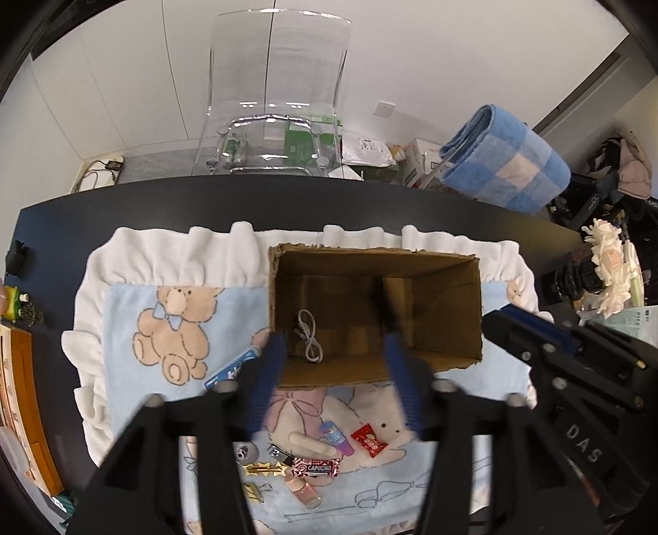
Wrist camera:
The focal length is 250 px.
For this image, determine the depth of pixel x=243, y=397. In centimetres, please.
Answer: about 7.4 cm
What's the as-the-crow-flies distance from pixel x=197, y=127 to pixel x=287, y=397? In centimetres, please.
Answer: about 124.4 cm
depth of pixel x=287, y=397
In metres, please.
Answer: about 0.266 m
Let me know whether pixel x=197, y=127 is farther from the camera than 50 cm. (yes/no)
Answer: yes
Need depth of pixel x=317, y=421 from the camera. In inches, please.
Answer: about 10.4 in
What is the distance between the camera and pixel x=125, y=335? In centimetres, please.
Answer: about 22.9 cm
